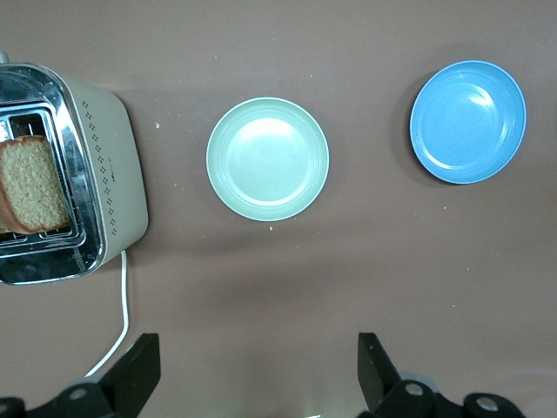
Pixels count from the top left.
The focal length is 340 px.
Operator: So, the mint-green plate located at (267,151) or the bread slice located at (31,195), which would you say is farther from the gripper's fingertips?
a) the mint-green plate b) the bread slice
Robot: a
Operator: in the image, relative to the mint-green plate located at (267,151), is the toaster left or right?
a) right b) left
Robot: b
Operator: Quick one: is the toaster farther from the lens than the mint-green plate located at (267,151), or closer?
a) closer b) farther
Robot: a
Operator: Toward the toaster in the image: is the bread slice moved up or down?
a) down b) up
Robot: b
